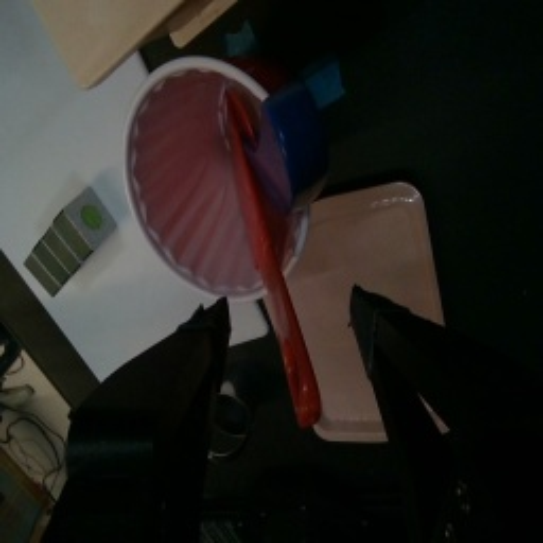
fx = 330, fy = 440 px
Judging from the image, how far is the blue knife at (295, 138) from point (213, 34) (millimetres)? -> about 159 mm
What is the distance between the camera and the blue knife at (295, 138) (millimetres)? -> about 125 mm
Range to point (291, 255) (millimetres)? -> about 171 mm
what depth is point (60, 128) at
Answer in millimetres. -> about 303 mm
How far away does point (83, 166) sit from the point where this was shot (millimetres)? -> about 314 mm
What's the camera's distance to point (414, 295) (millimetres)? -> about 295 mm
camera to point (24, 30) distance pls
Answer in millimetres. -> about 271 mm
